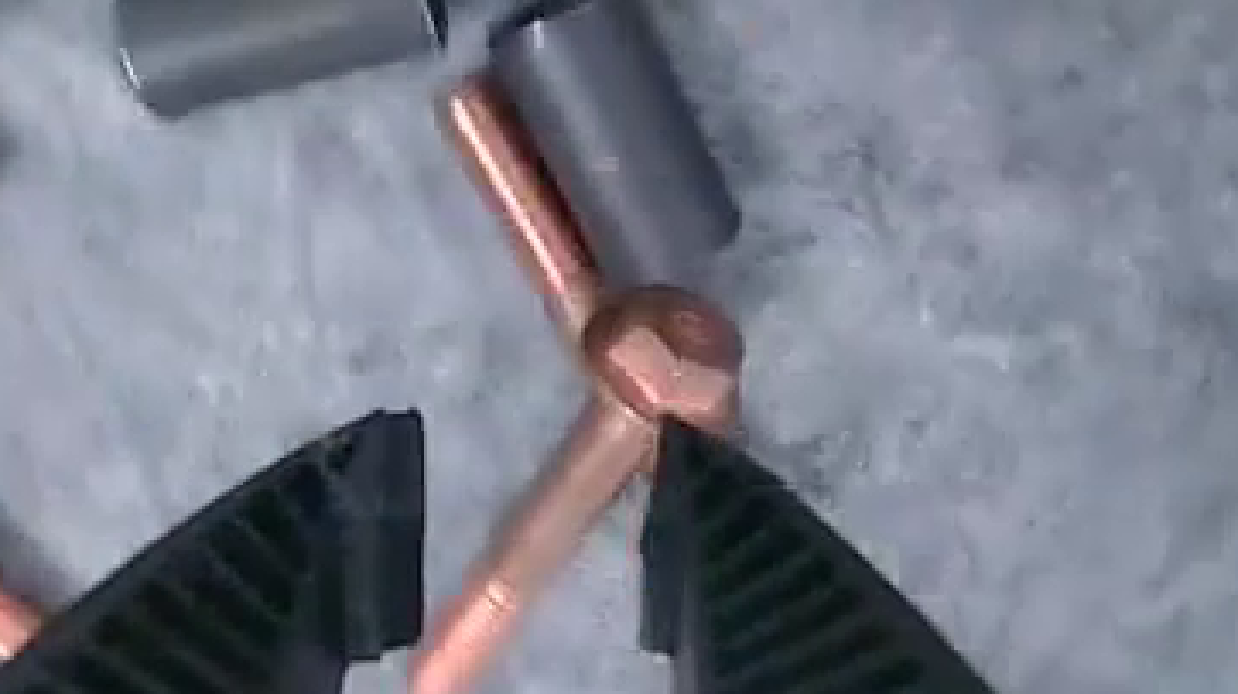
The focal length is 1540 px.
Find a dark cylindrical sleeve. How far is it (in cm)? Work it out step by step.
Pixel: (579, 59)
Edge pixels: (553, 177), (687, 102)
Span in pixels = √((687 - 553)² + (177 - 102)²) = 154 px
True span ≈ 1.8 cm
Depth = focal length · true span / span in pixels = 1540 · 1.8 / 154 = 18.0 cm
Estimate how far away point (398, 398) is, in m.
0.204
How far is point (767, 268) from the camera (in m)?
0.198
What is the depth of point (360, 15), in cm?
16.9
